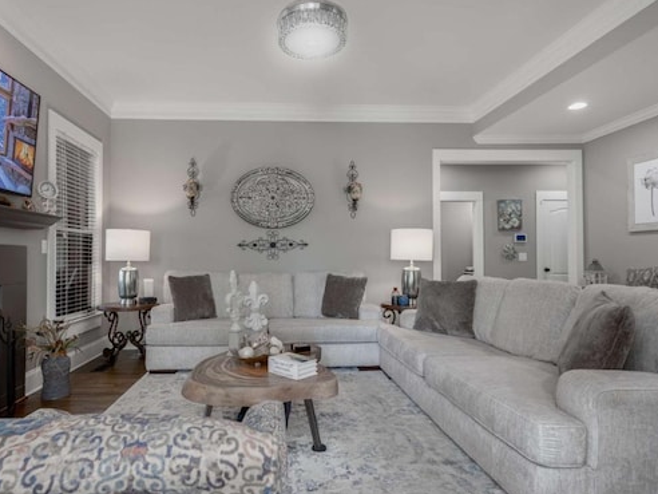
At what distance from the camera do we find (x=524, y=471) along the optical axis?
5.59 feet

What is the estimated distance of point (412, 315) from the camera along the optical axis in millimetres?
3636

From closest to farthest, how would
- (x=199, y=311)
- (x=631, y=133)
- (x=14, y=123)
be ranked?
(x=14, y=123) → (x=199, y=311) → (x=631, y=133)

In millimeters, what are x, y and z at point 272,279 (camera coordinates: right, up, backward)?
(-609, -337, -4280)

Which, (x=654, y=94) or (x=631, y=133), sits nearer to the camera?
(x=654, y=94)

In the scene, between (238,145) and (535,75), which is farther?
(238,145)

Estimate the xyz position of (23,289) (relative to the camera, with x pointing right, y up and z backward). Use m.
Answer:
(-2.21, -0.31, -2.78)

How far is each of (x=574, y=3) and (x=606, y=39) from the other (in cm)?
36

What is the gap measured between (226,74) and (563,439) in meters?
3.65

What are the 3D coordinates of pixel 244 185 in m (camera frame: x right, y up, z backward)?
(-0.97, 0.69, -4.59)

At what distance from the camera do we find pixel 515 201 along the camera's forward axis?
6522 mm

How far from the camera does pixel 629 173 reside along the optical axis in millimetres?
4526

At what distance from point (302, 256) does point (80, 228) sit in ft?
7.63

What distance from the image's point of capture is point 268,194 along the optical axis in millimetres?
4614

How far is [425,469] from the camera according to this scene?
210 centimetres

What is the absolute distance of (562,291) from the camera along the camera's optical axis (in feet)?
8.86

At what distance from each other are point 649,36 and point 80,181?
4622 mm

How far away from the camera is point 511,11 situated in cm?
298

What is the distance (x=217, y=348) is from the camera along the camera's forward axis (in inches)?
140

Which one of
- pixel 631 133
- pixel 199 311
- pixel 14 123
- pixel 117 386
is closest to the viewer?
pixel 14 123

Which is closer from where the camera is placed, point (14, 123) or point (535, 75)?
point (14, 123)

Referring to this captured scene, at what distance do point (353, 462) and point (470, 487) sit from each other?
55 cm

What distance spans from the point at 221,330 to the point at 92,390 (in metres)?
1.10
